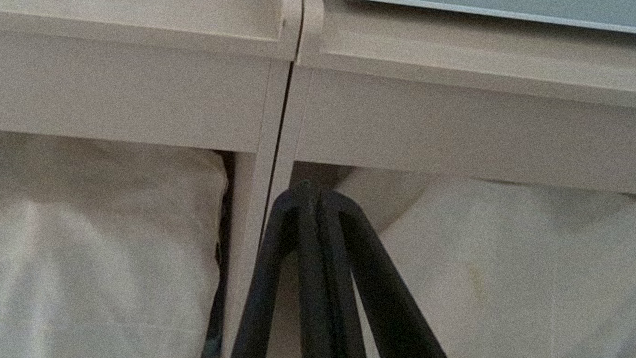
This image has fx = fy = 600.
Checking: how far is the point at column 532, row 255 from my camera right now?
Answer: 76.3 centimeters
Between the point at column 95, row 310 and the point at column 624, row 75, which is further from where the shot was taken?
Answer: The point at column 95, row 310
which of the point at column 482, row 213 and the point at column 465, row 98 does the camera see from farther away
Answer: The point at column 482, row 213
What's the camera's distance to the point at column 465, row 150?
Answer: 54.2 centimeters
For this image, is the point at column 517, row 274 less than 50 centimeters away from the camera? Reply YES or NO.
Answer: NO
